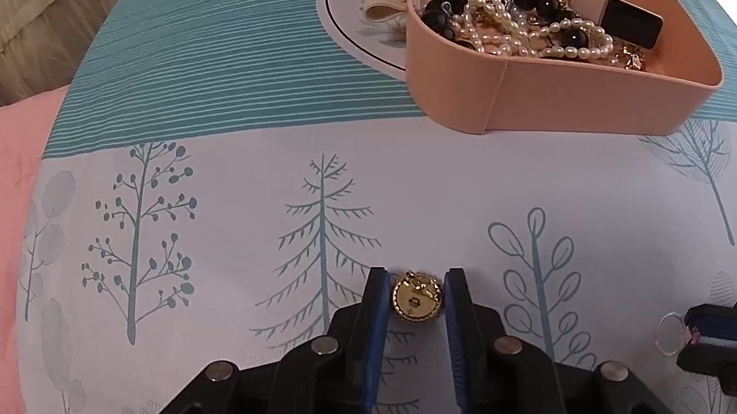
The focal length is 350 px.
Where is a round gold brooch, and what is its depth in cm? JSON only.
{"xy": [417, 297], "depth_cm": 12.3}
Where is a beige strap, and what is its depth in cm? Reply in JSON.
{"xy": [385, 5], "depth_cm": 15.8}
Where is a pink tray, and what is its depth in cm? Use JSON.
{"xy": [541, 102], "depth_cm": 14.2}
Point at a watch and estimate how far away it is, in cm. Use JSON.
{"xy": [627, 18], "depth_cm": 16.0}
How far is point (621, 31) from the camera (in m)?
0.17
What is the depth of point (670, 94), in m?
0.13
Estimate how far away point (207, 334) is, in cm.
11.7
